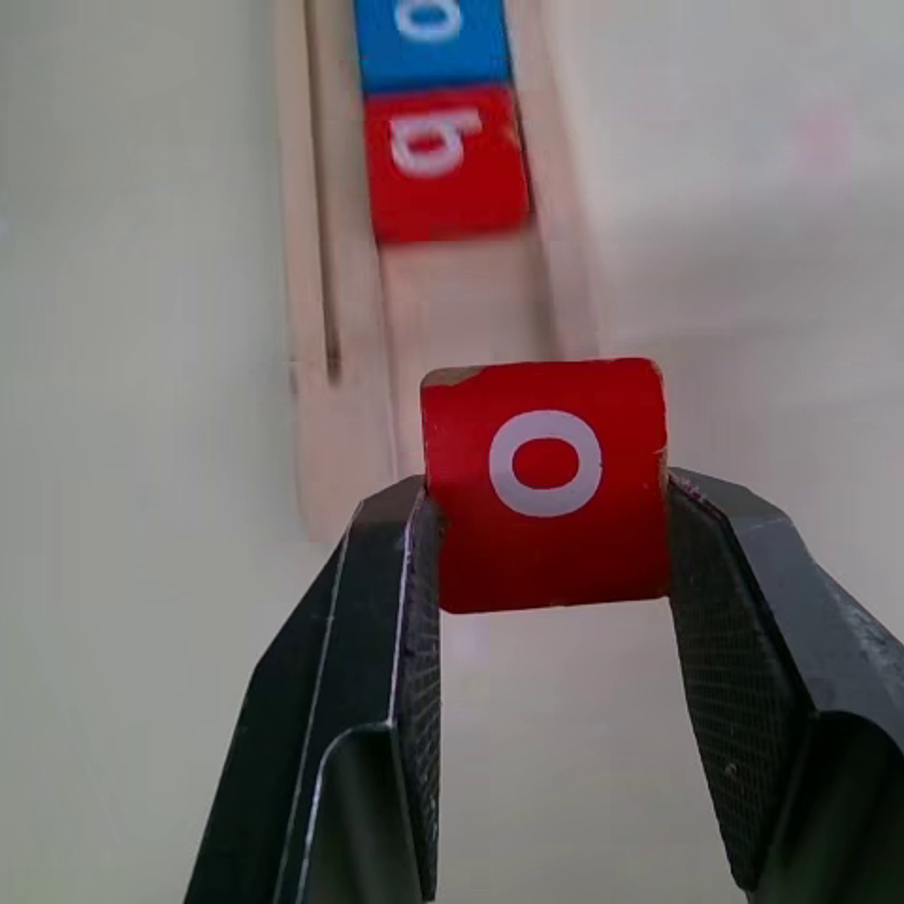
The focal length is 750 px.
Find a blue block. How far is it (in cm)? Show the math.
Position in the image: (420, 46)
Opposite edges: (361, 47), (505, 39)
Size in the image = sqrt((505 - 361)**2 + (47 - 39)**2) = 144 px
Physical size ~ 3.1 cm
Distance = focal length * physical size / size in the image = 750 * 3.1 / 144 = 16.1 cm
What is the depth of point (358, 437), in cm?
13.9
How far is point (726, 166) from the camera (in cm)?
16.4
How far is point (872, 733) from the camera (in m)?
0.06
